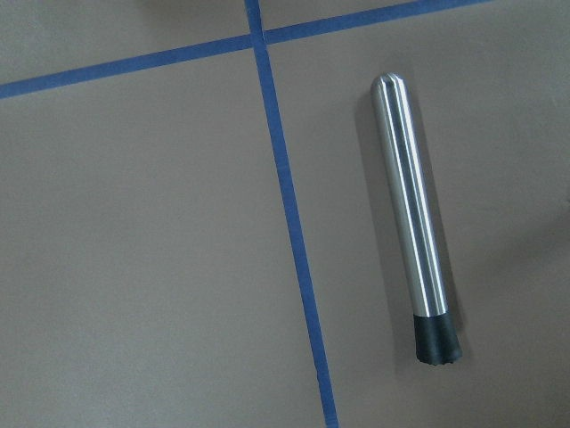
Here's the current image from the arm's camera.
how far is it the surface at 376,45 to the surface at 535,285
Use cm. Looks like 21.5cm.
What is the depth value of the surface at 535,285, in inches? Roughly 12.3in.
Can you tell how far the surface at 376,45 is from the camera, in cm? About 29.7cm.
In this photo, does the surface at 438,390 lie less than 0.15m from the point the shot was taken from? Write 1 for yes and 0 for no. 0
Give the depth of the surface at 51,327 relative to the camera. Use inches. Maybe 12.4in.
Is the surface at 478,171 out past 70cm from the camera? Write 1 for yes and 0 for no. 0
